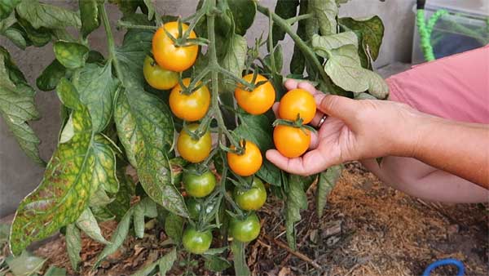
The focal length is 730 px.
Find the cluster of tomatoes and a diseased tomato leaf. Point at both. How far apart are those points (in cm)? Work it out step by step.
Cluster of tomatoes: pixel (202, 144), depth ≈ 78.2 cm
Diseased tomato leaf: pixel (145, 126), depth ≈ 77.3 cm
Difference across the image ≈ 6.3 cm
Depth difference = 78.2 − 77.3 = 0.9 cm
Distance = √(difference across the image² + depth difference²) = √(6.3² + 0.9²) = 6.4 cm
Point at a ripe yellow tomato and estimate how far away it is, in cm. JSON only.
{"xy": [174, 51], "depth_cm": 71.3}
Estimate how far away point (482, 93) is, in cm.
103.3
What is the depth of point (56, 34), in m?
0.780
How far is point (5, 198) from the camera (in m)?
1.091
